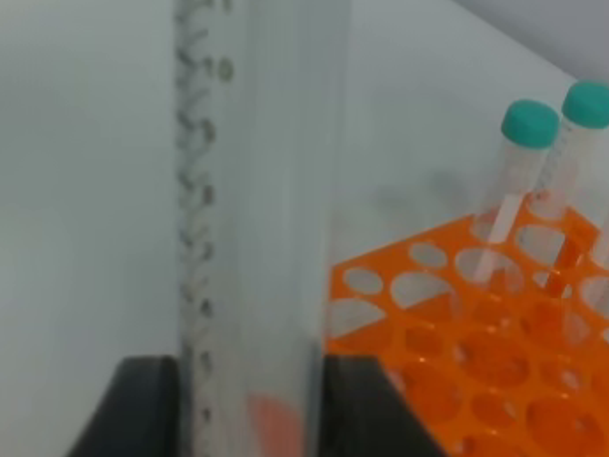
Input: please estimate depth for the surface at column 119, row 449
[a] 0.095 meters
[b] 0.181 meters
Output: [a] 0.095 meters
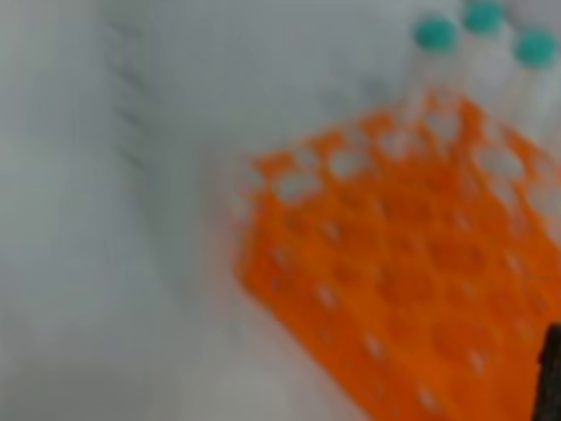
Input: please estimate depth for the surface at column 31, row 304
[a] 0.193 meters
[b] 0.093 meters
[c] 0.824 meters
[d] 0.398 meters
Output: [d] 0.398 meters
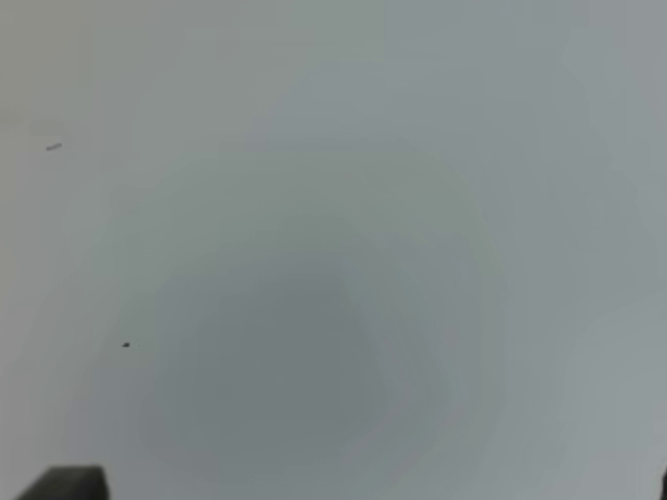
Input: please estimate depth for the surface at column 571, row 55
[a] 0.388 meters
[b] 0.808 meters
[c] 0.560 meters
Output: [c] 0.560 meters
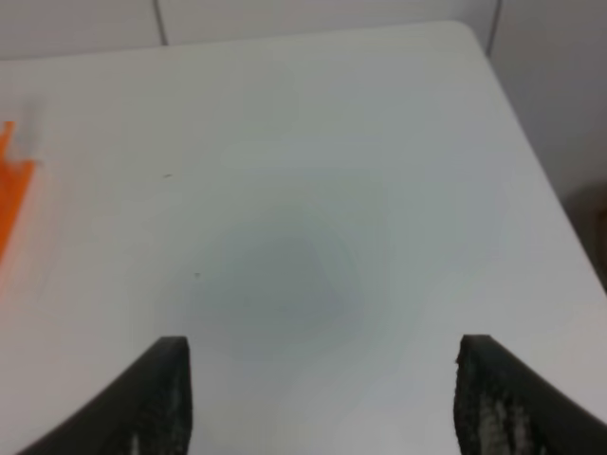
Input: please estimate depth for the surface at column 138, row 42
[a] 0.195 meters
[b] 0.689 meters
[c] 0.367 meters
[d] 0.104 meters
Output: [b] 0.689 meters
